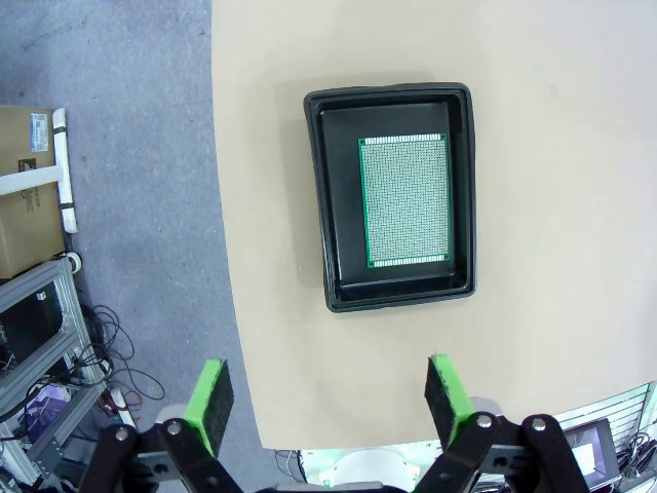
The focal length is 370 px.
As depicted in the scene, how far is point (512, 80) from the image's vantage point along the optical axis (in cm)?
29.7

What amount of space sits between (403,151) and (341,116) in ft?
0.208

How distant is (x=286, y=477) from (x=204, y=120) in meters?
1.645

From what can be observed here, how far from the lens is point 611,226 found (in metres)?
0.338

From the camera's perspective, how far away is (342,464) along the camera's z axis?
572 mm

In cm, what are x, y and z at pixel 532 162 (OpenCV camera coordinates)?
(20.0, -8.7, 32.0)

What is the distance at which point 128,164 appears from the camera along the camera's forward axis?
1.155 metres

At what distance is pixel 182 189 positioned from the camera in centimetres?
118.6

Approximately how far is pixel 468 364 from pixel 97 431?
1.983 meters

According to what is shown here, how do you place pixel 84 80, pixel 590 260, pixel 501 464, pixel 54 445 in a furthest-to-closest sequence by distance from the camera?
pixel 84 80, pixel 54 445, pixel 590 260, pixel 501 464

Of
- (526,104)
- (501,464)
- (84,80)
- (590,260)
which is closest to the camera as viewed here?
(501,464)

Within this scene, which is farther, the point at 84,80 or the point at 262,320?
the point at 84,80

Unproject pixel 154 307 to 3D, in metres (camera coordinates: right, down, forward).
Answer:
(-0.679, 0.218, 1.321)

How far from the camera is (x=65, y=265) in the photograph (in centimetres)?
114.6

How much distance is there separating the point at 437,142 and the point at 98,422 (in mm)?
2028

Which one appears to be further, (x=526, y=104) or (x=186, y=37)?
(x=186, y=37)

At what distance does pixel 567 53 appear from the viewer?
28.5 centimetres

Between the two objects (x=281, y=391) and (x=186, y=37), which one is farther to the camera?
(x=186, y=37)

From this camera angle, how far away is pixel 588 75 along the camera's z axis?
0.290 meters

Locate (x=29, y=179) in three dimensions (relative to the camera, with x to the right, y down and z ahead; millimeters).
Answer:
(-1031, -248, 955)

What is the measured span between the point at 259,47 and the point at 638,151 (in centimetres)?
42.9

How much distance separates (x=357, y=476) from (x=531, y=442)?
0.572m

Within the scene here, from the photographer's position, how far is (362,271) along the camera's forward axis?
34.8cm
